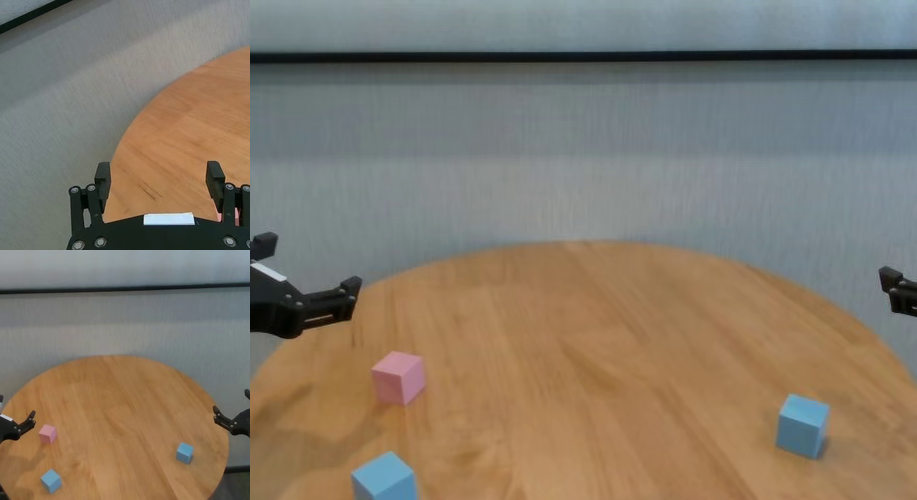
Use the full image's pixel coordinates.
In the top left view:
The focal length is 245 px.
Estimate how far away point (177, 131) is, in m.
0.409
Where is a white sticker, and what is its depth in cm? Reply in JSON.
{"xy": [169, 219], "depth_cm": 10.6}
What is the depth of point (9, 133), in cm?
47.4
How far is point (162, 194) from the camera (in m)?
0.316
